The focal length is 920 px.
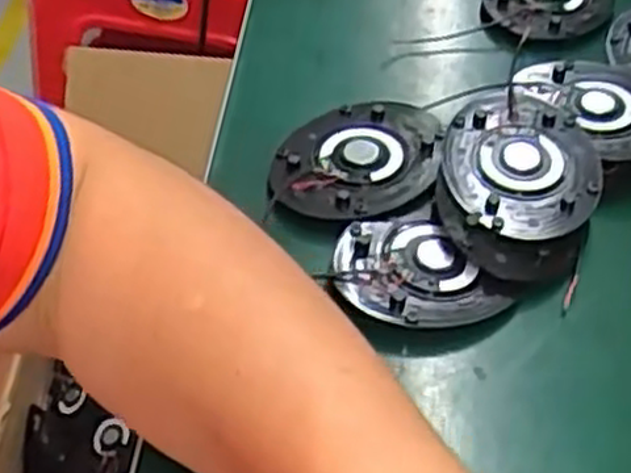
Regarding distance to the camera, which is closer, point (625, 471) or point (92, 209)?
point (92, 209)

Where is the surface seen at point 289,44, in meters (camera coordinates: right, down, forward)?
(-0.012, -0.098, 0.475)

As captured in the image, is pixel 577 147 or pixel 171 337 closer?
pixel 171 337

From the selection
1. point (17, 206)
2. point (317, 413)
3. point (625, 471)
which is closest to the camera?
point (317, 413)

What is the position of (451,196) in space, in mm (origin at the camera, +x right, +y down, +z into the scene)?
(58, -17, 386)

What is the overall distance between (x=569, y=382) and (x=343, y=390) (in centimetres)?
14.1

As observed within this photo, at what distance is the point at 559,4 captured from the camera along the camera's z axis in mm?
484

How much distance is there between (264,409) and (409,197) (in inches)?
7.05

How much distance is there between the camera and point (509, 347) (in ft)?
1.16

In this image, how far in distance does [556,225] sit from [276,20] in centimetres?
19.1

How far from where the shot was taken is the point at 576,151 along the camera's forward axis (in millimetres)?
398

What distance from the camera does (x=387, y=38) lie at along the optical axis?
18.87 inches

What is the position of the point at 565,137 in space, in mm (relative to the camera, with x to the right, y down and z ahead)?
(112, -45, 404)

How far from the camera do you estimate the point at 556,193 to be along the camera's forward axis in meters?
0.38

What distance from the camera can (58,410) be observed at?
3.006ft

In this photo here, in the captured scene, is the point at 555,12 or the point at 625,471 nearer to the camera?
the point at 625,471

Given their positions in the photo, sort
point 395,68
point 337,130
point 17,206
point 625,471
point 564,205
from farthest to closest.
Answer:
point 395,68
point 337,130
point 564,205
point 625,471
point 17,206

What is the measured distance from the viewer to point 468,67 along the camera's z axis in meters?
0.46

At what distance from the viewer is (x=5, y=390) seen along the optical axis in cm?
80.9

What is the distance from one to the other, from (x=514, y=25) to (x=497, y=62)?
2.4 cm

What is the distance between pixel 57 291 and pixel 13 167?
0.04 metres

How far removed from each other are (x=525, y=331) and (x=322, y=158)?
0.12 meters

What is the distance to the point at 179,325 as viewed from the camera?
0.25 meters
